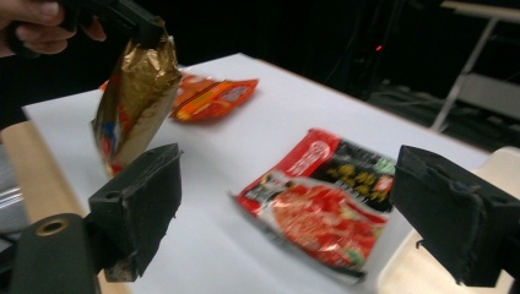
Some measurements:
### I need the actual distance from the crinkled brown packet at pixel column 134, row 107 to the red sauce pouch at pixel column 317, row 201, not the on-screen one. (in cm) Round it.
Roughly 20 cm.

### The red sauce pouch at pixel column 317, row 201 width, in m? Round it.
0.14 m, roughly.

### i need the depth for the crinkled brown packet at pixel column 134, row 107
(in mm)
The depth is 248 mm.

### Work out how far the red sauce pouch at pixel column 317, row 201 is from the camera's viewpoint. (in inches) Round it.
About 11 in from the camera.

